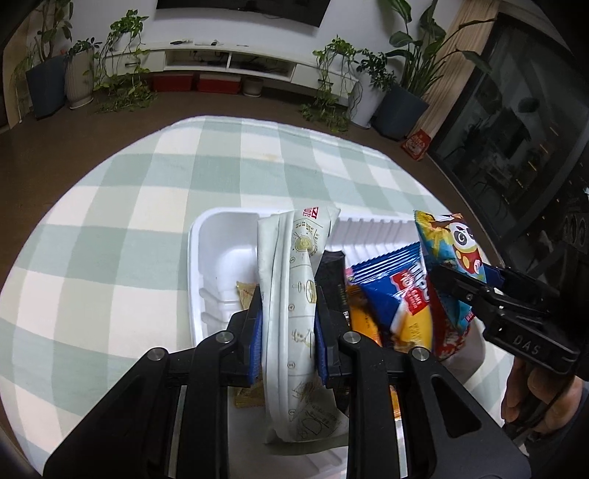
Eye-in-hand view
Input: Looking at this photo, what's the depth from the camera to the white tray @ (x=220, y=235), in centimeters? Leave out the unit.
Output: 16.7
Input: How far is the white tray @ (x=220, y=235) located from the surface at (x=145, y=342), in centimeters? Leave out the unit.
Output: 9.7
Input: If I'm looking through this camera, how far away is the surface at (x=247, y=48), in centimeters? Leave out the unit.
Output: 127.9
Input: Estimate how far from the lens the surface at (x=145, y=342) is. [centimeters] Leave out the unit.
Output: 11.8
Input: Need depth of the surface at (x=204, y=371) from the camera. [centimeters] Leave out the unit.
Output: 6.1
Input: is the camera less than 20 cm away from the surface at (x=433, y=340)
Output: yes
